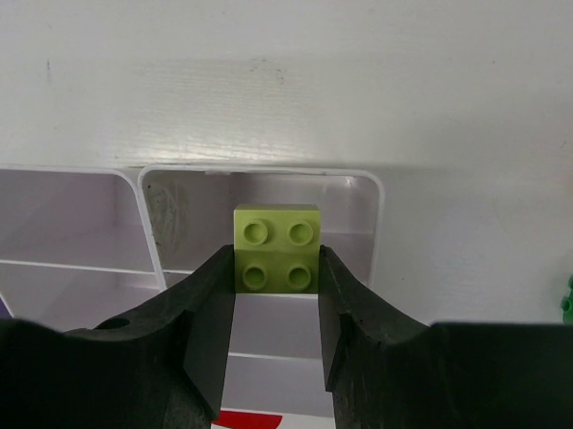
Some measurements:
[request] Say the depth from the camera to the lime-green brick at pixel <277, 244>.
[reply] The lime-green brick at pixel <277, 244> is at a depth of 13.8 cm.
